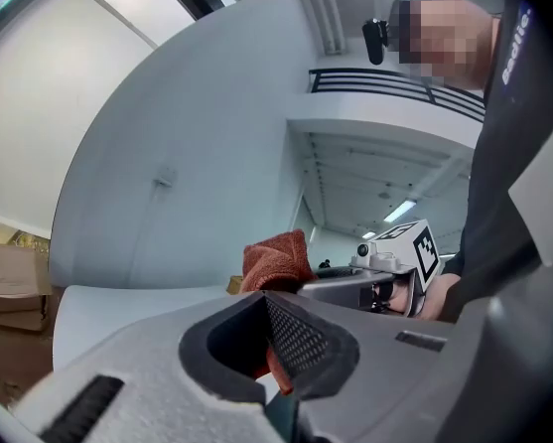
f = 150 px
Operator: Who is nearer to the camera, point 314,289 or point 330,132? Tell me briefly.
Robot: Point 314,289 sits closer.
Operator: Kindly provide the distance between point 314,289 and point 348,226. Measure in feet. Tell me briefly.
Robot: 15.8 feet or so.
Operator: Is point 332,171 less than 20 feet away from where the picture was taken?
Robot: yes
